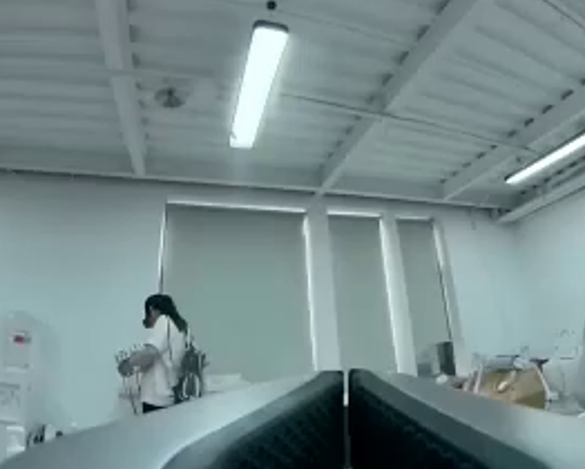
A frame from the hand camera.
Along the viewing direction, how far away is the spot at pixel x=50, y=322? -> ~3.11 meters
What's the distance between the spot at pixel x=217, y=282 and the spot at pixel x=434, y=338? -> ~2.92 meters
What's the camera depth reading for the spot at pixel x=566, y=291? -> ~4.03 meters
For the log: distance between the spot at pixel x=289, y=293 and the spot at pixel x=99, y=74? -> ~2.94 meters
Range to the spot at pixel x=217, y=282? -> ~3.82 meters
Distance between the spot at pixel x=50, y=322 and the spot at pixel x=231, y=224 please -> ~2.22 meters
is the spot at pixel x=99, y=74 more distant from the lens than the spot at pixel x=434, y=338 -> no
